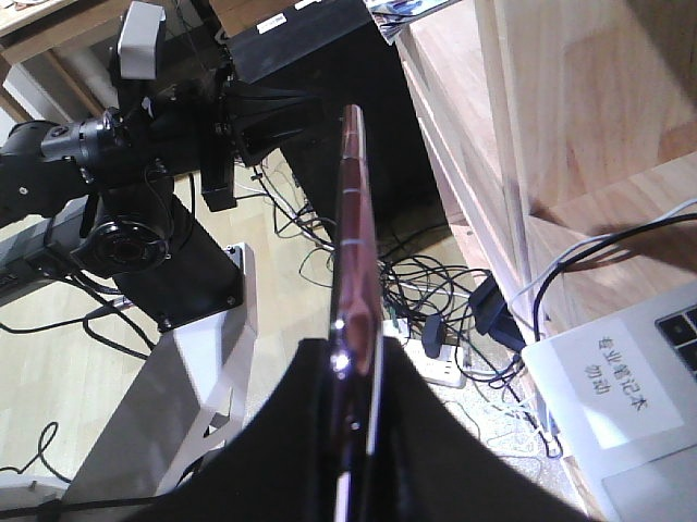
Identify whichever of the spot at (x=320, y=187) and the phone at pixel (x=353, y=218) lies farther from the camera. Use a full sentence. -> Comparing how far the spot at (x=320, y=187) and the phone at pixel (x=353, y=218) are from the camera, the farther is the spot at (x=320, y=187).
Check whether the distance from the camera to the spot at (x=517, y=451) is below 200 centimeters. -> Yep
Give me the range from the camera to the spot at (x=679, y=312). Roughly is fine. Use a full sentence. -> The spot at (x=679, y=312) lies at roughly 37 centimeters from the camera.
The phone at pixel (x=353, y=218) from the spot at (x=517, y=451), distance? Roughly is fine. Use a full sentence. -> The phone at pixel (x=353, y=218) and the spot at (x=517, y=451) sit about 110 centimeters from each other.
